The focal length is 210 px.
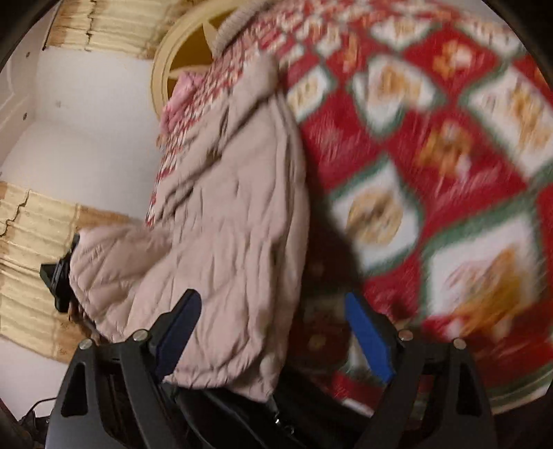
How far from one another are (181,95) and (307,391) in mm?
1758

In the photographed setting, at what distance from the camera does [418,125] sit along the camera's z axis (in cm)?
10.6

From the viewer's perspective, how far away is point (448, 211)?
9.2 cm

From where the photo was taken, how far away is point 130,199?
1904 mm

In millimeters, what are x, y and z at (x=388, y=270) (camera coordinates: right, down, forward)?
(73, 22, 117)

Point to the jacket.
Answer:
(225, 242)

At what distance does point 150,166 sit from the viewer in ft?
7.263

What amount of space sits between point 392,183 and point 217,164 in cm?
22.6

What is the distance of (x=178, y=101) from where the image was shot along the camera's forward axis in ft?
4.181

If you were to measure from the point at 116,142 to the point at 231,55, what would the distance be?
6.937ft

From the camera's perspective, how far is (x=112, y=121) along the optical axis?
5.452 ft

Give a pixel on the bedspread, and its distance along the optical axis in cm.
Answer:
[432,138], 9.8 cm

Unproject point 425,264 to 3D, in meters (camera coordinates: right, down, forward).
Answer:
(0.091, 0.017, 0.099)

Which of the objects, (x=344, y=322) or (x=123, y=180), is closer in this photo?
(x=344, y=322)

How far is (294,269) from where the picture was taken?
142 mm

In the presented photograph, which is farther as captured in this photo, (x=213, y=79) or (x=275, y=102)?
(x=213, y=79)

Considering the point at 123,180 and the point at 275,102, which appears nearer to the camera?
the point at 275,102

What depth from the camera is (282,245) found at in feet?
0.485

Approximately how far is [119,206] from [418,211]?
7.816ft
